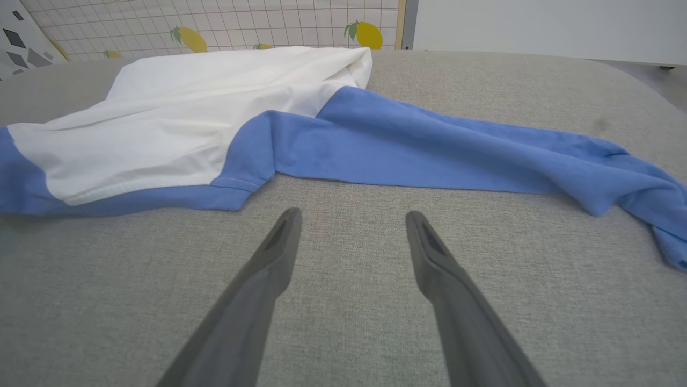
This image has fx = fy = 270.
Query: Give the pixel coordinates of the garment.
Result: (176,124)
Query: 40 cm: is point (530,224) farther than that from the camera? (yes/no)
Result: No.
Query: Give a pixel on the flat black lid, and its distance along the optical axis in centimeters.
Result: I can't find the flat black lid in this picture.
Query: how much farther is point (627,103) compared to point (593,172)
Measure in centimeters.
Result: Roughly 10.1 cm.
